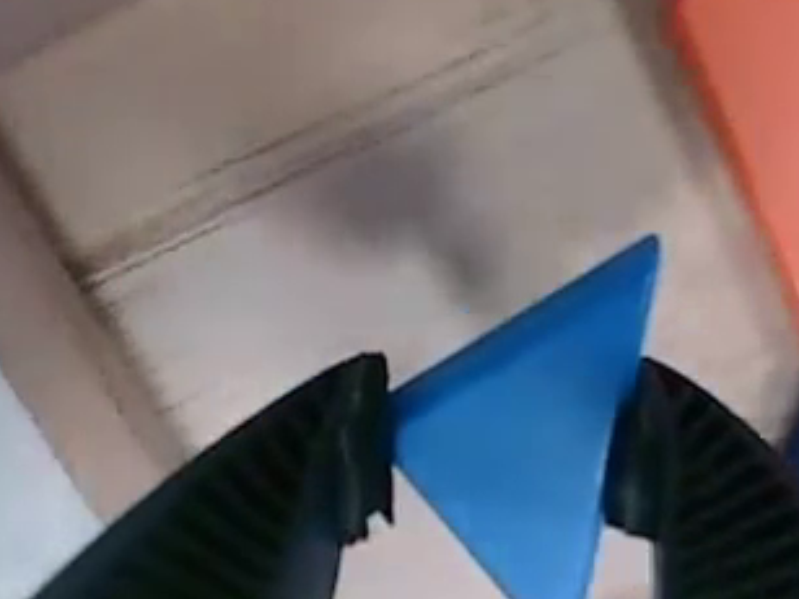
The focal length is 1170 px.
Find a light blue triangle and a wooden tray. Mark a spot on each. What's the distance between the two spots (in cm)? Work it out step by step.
Light blue triangle: at (507, 423), depth ~ 11.6 cm
Wooden tray: at (346, 92), depth ~ 12.9 cm
Difference across the image ~ 3.9 cm
Depth difference = 12.9 - 11.6 = 1.3 cm
Straight-line distance = sqrt(difference across the image**2 + depth difference**2) = sqrt(3.9**2 + 1.3**2) = 4.1 cm
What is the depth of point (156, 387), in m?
0.138
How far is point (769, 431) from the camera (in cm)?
14.4
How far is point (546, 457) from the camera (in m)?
0.116
